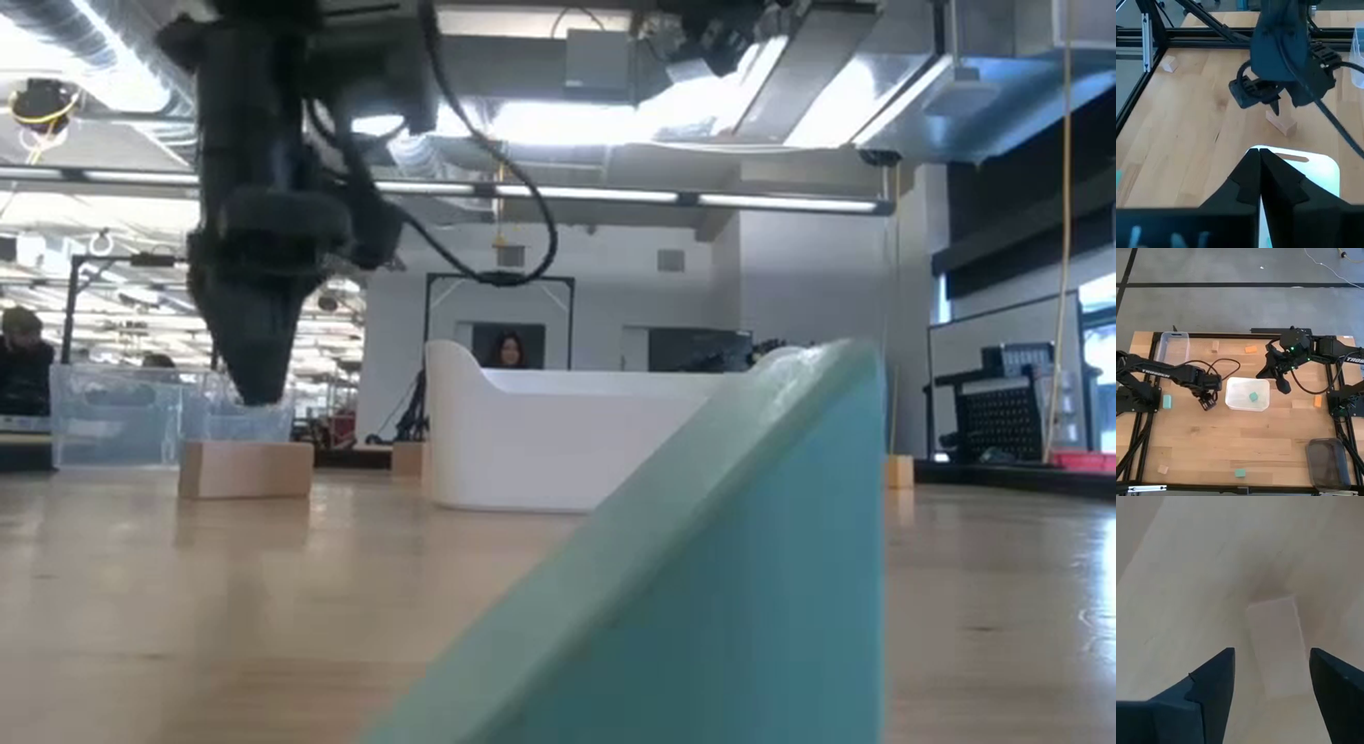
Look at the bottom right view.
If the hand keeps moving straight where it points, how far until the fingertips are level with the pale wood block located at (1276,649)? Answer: about 0.034 meters
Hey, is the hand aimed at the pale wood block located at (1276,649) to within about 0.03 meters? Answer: yes
